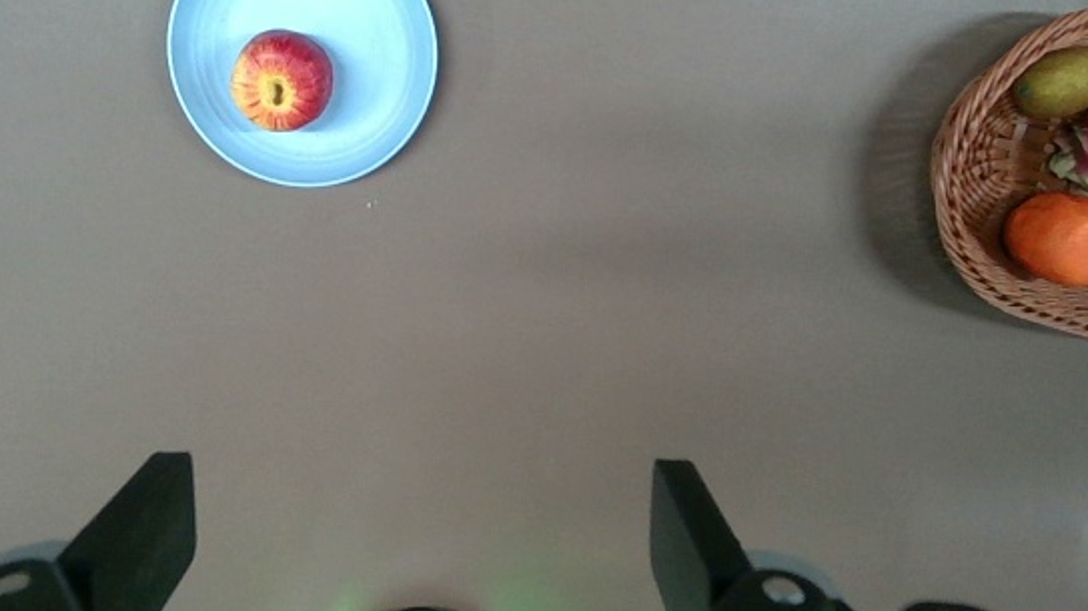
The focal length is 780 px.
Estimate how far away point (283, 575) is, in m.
0.704
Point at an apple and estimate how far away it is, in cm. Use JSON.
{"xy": [281, 77], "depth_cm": 53.4}
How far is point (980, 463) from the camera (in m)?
0.701
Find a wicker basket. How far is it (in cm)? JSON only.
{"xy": [990, 151], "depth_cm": 61.4}
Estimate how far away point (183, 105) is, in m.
0.574
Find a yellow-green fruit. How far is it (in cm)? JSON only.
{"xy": [1064, 81], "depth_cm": 55.8}
